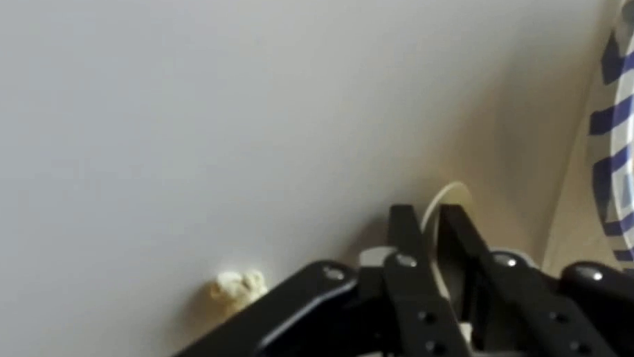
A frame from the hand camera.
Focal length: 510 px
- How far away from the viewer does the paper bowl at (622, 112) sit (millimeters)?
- 149 mm.
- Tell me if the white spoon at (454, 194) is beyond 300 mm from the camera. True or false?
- False.
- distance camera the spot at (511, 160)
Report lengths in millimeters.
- 186 mm.
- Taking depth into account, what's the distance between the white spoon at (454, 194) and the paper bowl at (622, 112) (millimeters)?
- 58 mm.
